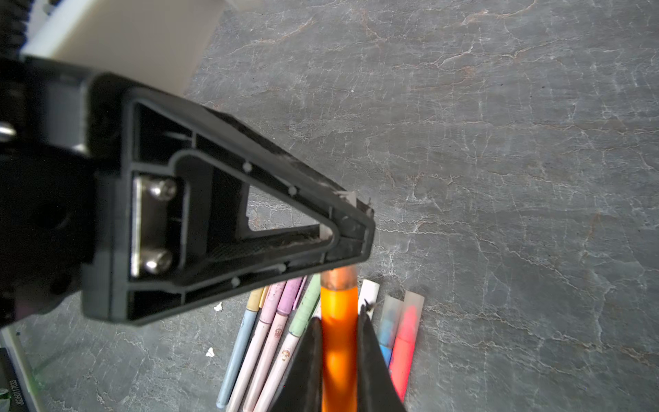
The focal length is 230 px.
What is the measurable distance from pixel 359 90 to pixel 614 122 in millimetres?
252

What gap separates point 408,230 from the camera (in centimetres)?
22.6

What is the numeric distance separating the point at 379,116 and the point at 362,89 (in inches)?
2.06

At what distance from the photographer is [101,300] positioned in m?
0.07

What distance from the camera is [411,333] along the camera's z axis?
18.4 centimetres

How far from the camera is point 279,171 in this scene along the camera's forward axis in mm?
74

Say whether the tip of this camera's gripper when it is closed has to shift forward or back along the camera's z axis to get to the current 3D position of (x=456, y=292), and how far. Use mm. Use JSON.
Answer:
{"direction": "forward", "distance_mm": 101}

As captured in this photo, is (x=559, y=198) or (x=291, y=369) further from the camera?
(x=559, y=198)

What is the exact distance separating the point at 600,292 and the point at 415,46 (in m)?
0.30

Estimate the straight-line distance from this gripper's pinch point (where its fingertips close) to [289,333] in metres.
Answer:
0.14

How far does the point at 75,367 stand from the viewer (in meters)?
0.29

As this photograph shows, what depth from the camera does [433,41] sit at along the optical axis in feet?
1.00

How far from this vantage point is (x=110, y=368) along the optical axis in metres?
0.28

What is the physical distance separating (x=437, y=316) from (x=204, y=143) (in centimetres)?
20.4

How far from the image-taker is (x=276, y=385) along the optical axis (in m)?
0.21

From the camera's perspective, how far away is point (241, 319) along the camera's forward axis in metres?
0.25

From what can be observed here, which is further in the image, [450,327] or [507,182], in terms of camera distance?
[507,182]

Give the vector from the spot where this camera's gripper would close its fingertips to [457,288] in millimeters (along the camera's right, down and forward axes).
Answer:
(101, 21, 102)

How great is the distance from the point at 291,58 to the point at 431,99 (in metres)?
0.25

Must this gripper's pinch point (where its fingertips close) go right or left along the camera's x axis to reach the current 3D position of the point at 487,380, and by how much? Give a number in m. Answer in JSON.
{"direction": "right", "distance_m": 0.109}

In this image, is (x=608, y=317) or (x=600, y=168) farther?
(x=600, y=168)

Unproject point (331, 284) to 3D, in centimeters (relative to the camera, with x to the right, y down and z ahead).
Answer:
(-0.3, 3.0, 8.7)

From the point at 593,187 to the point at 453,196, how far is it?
0.345 feet

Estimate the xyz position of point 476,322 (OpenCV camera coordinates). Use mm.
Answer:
(108, 92, 183)

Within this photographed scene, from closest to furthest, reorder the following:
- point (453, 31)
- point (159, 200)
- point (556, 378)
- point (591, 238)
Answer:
point (159, 200) → point (556, 378) → point (591, 238) → point (453, 31)

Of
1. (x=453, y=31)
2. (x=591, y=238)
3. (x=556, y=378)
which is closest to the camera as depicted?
(x=556, y=378)

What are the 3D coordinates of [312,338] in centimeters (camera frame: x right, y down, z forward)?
(-0.9, 4.6, 8.0)
